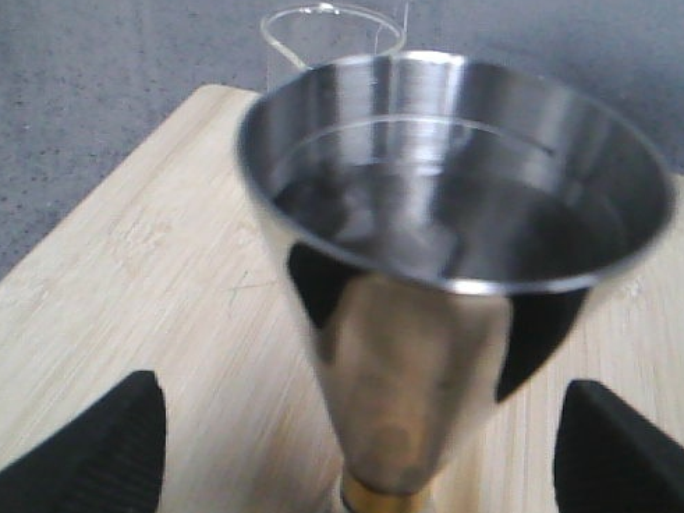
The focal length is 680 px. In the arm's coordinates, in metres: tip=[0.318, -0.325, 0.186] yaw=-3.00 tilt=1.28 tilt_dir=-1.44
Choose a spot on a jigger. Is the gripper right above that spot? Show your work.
Jigger: at (450, 200)
Going straight down, the gripper lands at: (363, 440)
Gap right in the image ≈ 0.015 m
Gap up in the image ≈ 0.032 m
Image right, in the arm's axes = (cos(yaw), sin(yaw)) = (cos(-3.00), sin(-3.00)) = (-0.990, -0.141)
Image up, in the arm's axes = (-sin(yaw), cos(yaw)) = (0.141, -0.990)
Move = gap right × image right + gap up × image up = 0.015 × (-0.990, -0.141) + 0.032 × (0.141, -0.990) = (-0.010, -0.034) m
Target = tip + move = (0.318, -0.325) + (-0.010, -0.034) = (0.308, -0.359) m
Length of the move = √((-0.010)² + (-0.034)²) = 0.035 m
Lined up (within 0.02 m)? 0.035 ≥ 0.02, so no
